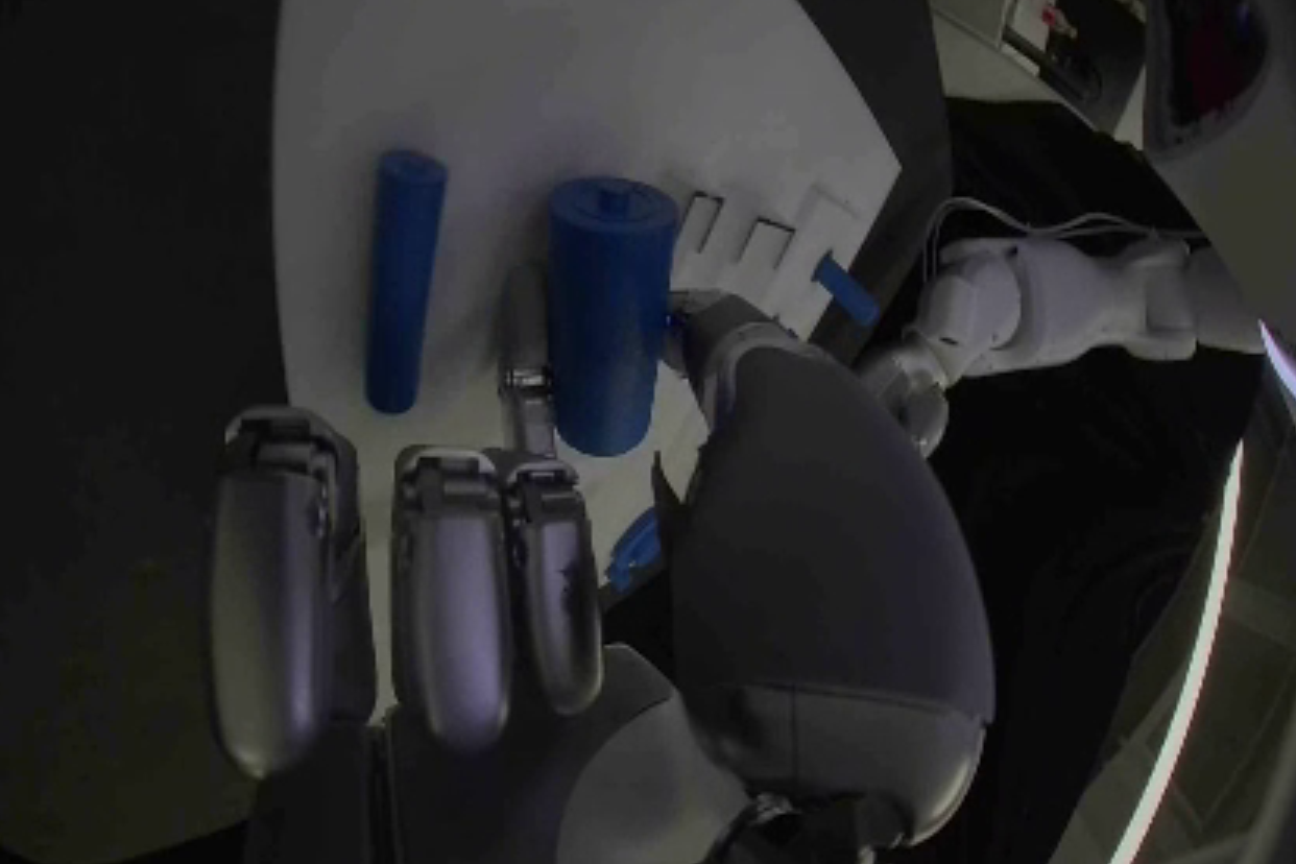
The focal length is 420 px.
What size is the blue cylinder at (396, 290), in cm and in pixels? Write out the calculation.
Real size ≈ 5.0 cm
Edges: (380, 411), (415, 154)
Size in pixels = √((415 - 380)² + (411 - 154)²) = 259 px
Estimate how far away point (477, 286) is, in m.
0.113
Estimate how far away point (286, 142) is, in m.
0.062
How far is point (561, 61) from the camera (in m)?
0.089
